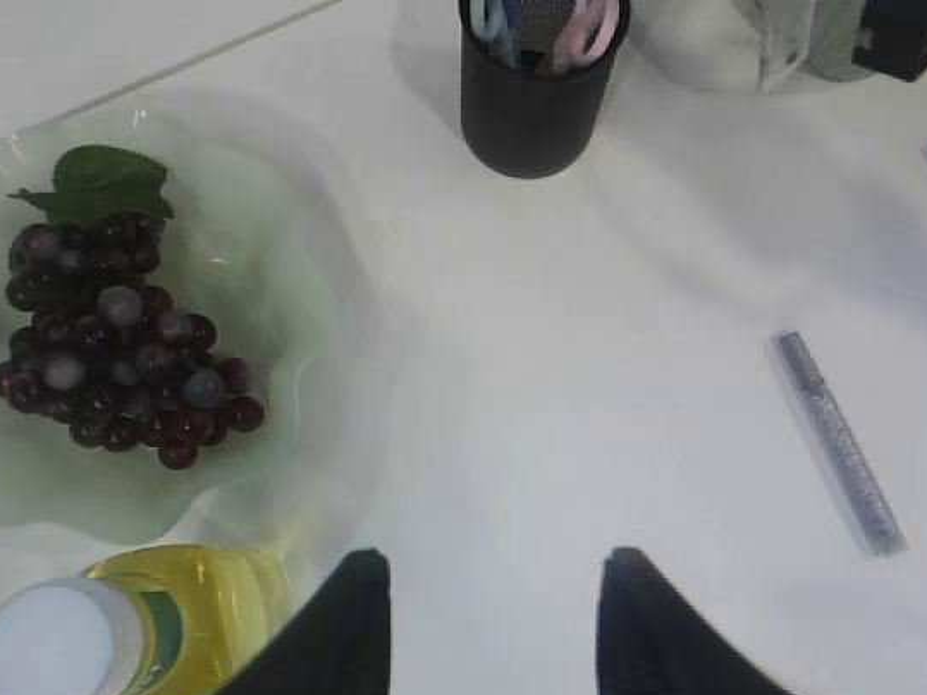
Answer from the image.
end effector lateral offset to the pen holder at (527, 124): Right by 2.0 cm.
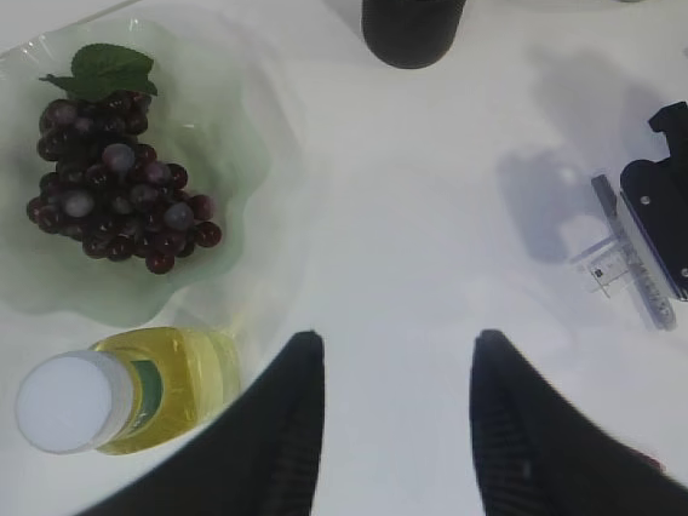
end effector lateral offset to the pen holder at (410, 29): Right by 1.1 cm.
